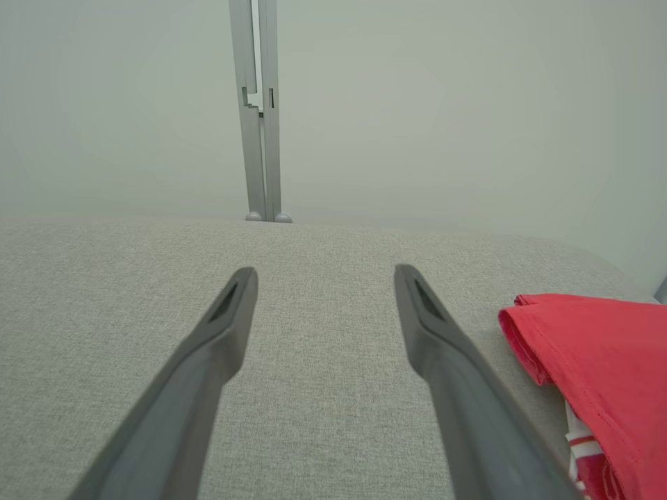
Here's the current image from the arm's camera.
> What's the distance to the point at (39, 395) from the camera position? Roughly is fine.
The camera is 9 inches from the point at (39, 395).
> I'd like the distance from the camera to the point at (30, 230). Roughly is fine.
The point at (30, 230) sits about 16 inches away.
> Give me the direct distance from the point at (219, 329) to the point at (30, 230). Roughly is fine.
Somewhere around 19 inches.
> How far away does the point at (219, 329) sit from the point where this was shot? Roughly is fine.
The depth is 3 inches.
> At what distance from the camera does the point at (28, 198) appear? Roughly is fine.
Estimated at 30 inches.
